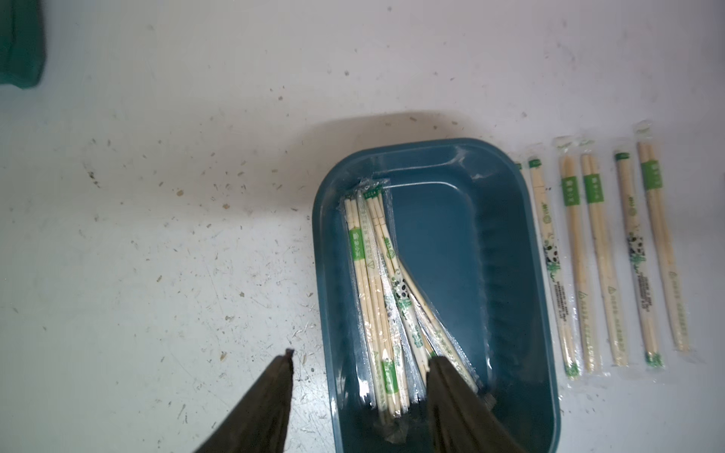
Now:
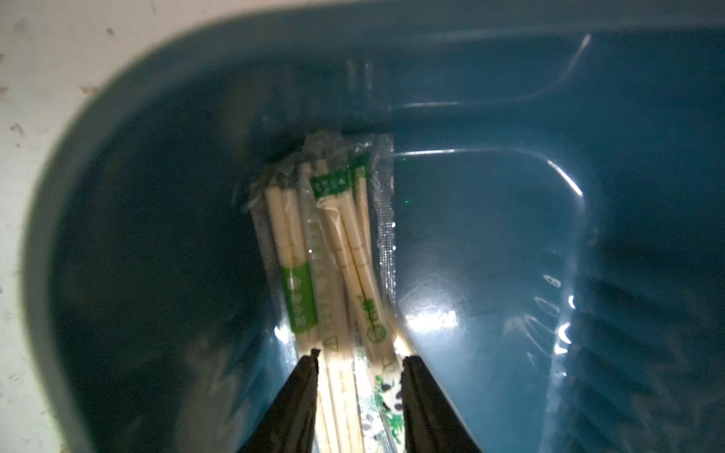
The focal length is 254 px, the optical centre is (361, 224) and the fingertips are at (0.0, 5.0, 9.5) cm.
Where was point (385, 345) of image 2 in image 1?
[394, 260]
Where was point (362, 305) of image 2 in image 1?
[384, 241]
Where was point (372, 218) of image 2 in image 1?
[384, 207]
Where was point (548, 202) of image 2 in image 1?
[456, 202]
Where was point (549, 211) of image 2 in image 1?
[457, 205]
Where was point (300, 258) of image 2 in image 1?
[357, 226]
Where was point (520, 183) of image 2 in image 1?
[443, 195]
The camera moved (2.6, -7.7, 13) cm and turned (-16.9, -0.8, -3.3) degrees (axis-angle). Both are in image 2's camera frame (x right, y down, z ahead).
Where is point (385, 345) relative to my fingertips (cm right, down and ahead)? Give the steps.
In image 1: (394, 260)
Lens distortion: small
With the camera's turn undone = (394, 260) rotated by (16.9, 0.8, 3.3) degrees = (398, 187)
Shift in y = 187 - 345 = -158 px
Pixels from centre = 187 - 224 = -37 px
Depth = (focal length · move down - pixels from centre · move ahead) / shift = (254 · (-7.7) - (-37) · 13) / (-158) = (-1955.8 - (-481)) / (-158) = -1474.8 / (-158) = 9.3 cm
Right of the camera ≈ 0.9 cm
Down from the camera ≈ 4.2 cm
From the fingertips = (right, down, depth) - fingertips = (0.9, 4.2, 9.3) - (0.0, 5.0, 9.5) = (0.9, -0.8, -0.2) cm
Is that point where the fingertips would close? yes
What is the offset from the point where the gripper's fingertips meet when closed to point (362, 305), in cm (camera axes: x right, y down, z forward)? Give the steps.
In image 1: (384, 241)
Lens distortion: small
With the camera's turn undone = (384, 241) rotated by (16.9, 0.8, 3.3) degrees = (389, 167)
Shift in y = 167 - 305 = -138 px
Pixels from centre = 167 - 224 = -57 px
Depth = (focal length · move down - pixels from centre · move ahead) / shift = (254 · (-7.7) - (-57) · 13) / (-138) = (-1955.8 - (-741)) / (-138) = -1214.8 / (-138) = 8.8 cm
Right of the camera = (x - centre x) · depth / focal length = (362 - 361) · 8.8 / 254 = 0.0 cm
Down from the camera = (y - centre y) · depth / focal length = (305 - 224) · 8.8 / 254 = 2.8 cm
From the fingertips = (right, down, depth) - fingertips = (0.0, 2.8, 8.8) - (0.0, 5.0, 9.5) = (0.0, -2.2, -0.7) cm
Is that point where the fingertips would close? no
